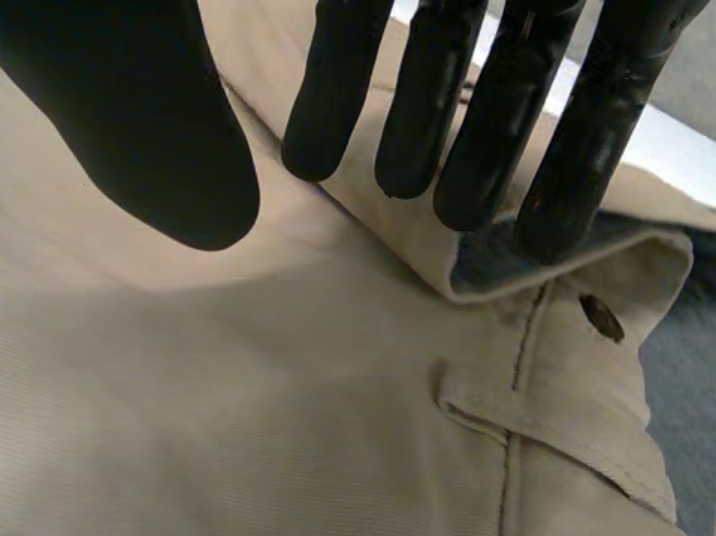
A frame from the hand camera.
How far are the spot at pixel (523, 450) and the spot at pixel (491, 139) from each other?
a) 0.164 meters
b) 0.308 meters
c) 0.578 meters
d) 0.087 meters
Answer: d
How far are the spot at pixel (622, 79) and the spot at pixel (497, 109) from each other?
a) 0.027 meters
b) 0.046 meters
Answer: a
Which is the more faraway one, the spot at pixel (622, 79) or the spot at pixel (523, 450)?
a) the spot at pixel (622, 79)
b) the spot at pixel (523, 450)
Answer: b
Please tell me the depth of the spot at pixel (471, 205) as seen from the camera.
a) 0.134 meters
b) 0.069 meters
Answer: a
